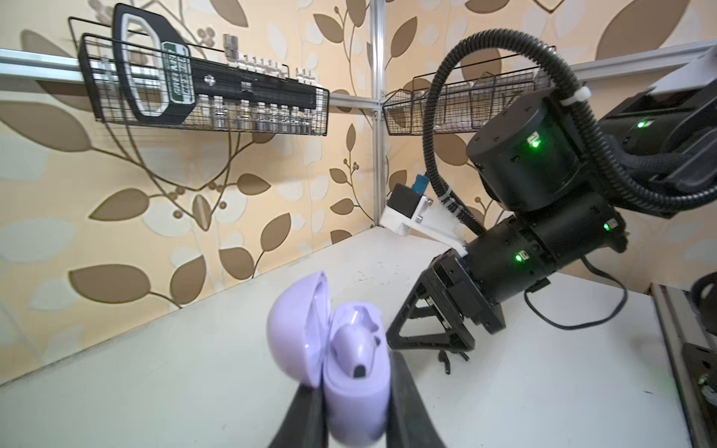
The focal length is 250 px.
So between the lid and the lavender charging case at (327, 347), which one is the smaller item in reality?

The lid

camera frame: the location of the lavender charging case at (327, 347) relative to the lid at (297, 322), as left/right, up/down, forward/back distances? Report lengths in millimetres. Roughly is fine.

Right: 9 mm, then down: 9 mm, then forward: 4 mm

